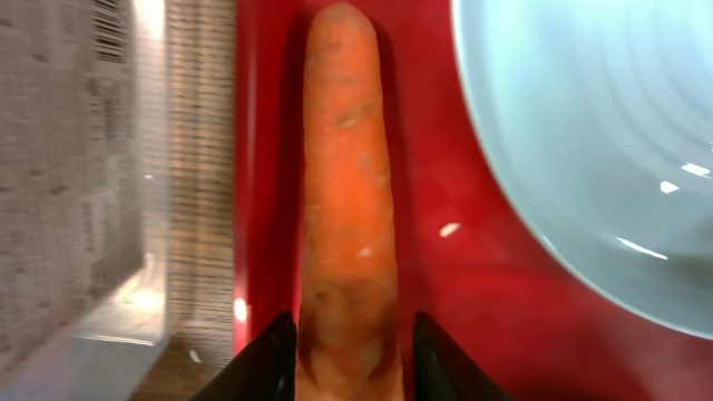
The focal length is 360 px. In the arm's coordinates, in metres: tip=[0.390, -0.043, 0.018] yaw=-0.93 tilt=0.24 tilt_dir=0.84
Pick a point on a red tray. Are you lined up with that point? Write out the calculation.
Red tray: at (563, 349)
Spot straight below the gripper: (353, 329)
Gap right in the image ≈ 0.070 m
Gap up in the image ≈ -0.020 m
Image right, in the arm's axes = (cos(yaw), sin(yaw)) = (cos(-0.93), sin(-0.93)) = (0.598, -0.802)
Image up, in the arm's axes = (-sin(yaw), cos(yaw)) = (0.802, 0.598)
Move = gap right · image right + gap up · image up = 0.070 · (0.598, -0.802) + (-0.020) · (0.802, 0.598) = (0.026, -0.068) m
Target = tip + move = (0.390, -0.043) + (0.026, -0.068) = (0.416, -0.111) m
Length of the move = √(0.026² + (-0.068)²) = 0.073 m
Lined up (within 0.02 m)? 0.073 ≥ 0.02, so no
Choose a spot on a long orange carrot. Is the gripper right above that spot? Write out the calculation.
Long orange carrot: at (348, 349)
Spot straight below the gripper: (353, 329)
Gap right in the image ≈ 0.000 m
Gap up in the image ≈ 0.006 m, after correcting for the viewing angle (in raw pixels, the point is below the landing spot)
Image right, in the arm's axes = (cos(yaw), sin(yaw)) = (cos(-0.93), sin(-0.93)) = (0.598, -0.802)
Image up, in the arm's axes = (-sin(yaw), cos(yaw)) = (0.802, 0.598)
Move = gap right · image right + gap up · image up = 0.000 · (0.598, -0.802) + 0.006 · (0.802, 0.598) = (0.005, 0.004) m
Target = tip + move = (0.390, -0.043) + (0.005, 0.004) = (0.395, -0.039) m
Length of the move = √(0.005² + 0.004²) = 0.006 m
Lined up (within 0.02 m)? 0.006 < 0.02, so yes
